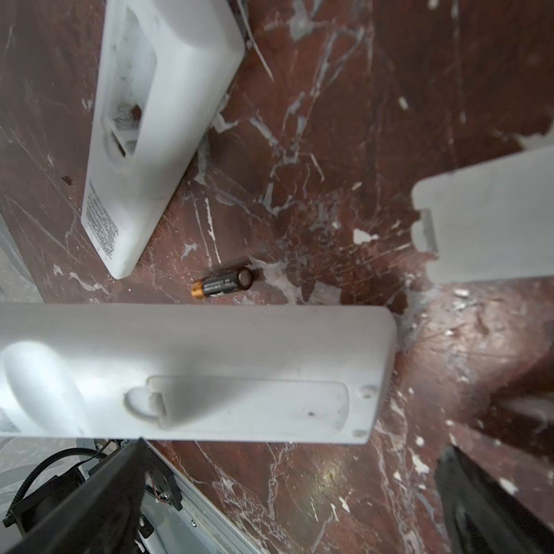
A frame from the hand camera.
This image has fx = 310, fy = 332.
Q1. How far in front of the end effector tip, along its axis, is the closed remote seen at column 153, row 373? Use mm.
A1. ~9 mm

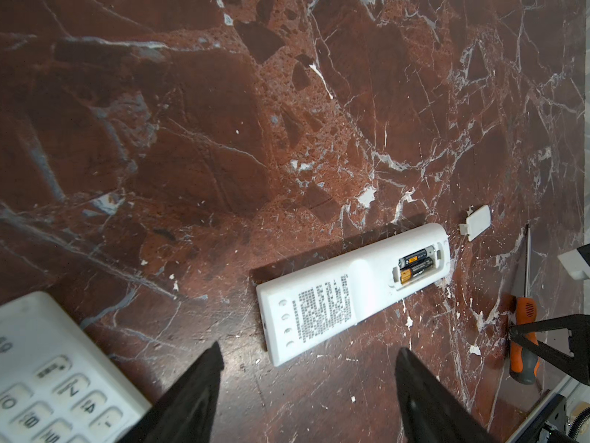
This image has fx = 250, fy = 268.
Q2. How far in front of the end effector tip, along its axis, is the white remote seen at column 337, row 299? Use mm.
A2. ~71 mm

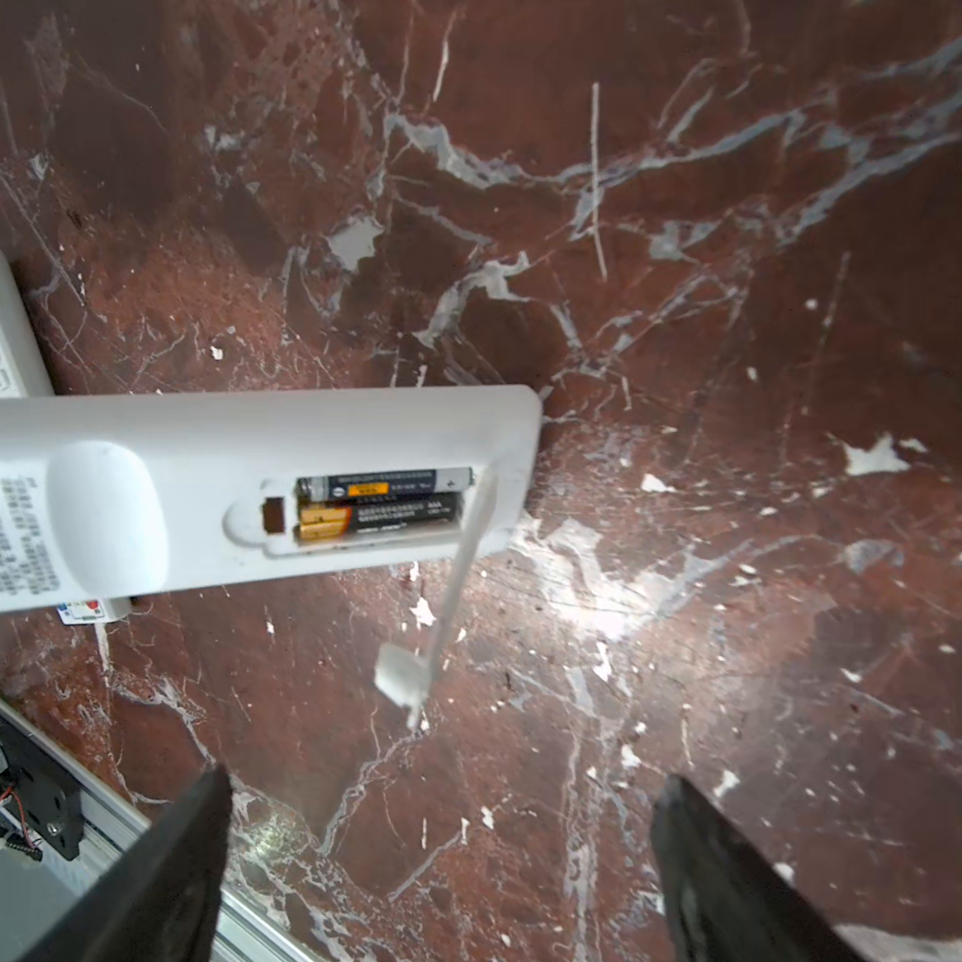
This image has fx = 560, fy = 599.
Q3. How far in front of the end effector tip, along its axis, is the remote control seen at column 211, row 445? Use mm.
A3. ~52 mm

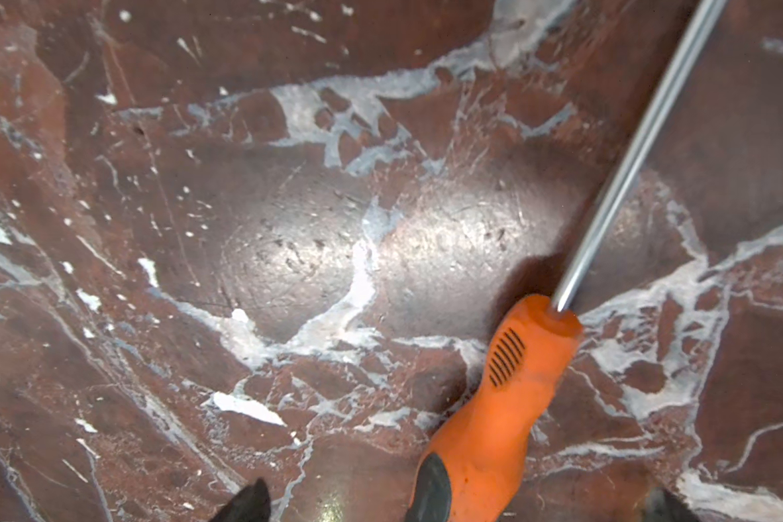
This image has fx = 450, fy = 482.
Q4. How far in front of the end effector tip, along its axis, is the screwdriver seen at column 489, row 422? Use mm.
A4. ~32 mm

